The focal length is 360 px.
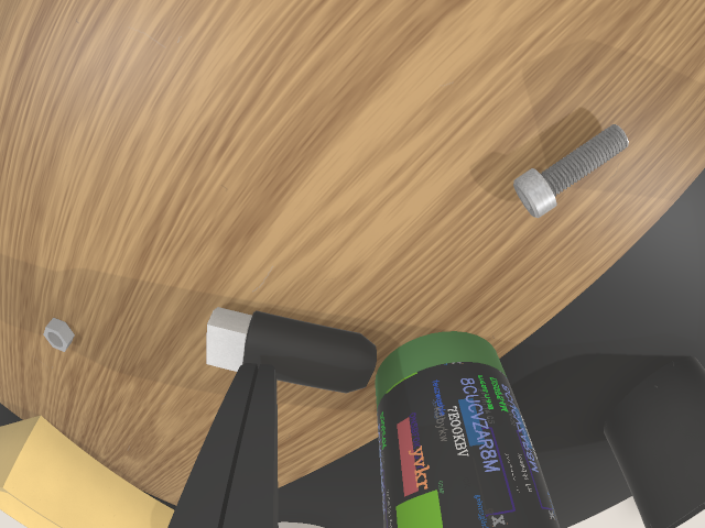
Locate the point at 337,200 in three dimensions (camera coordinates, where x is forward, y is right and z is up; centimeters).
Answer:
(9.8, -0.4, 1.7)

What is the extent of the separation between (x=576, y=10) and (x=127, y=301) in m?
0.172

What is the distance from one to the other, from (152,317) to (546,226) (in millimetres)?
139

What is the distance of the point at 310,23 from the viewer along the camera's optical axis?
2.89 inches

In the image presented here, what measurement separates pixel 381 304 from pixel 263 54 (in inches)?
3.21

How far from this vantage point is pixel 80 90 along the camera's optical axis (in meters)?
0.077

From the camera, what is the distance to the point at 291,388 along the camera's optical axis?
0.139 meters

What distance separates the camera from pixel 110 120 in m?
0.083

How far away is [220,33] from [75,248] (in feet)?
0.293

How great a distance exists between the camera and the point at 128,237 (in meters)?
0.102

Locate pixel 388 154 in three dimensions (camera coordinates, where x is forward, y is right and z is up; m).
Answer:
(0.091, 0.009, 0.028)

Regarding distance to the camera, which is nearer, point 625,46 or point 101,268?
point 625,46

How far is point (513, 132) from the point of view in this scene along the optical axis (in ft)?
0.286

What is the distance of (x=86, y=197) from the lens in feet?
0.310

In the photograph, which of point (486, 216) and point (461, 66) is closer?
point (461, 66)

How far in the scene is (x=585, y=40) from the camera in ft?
0.236
